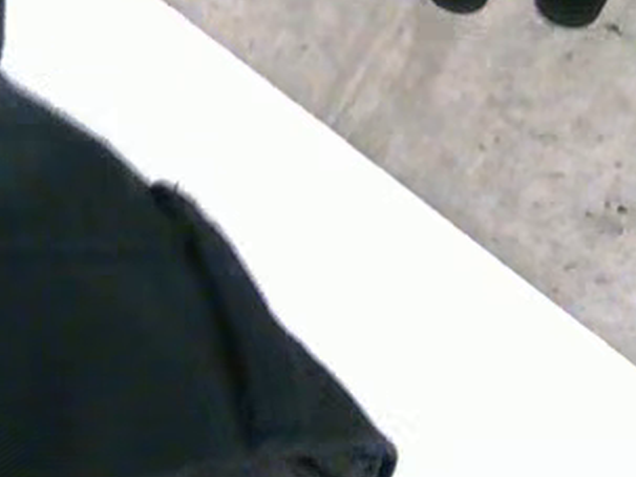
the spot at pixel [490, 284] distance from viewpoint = 21.3 inches.
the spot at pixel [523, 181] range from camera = 23.0 inches.
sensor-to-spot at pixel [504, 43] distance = 22.8 inches.
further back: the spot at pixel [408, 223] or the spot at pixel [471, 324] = The spot at pixel [408, 223].
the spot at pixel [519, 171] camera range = 23.1 inches.
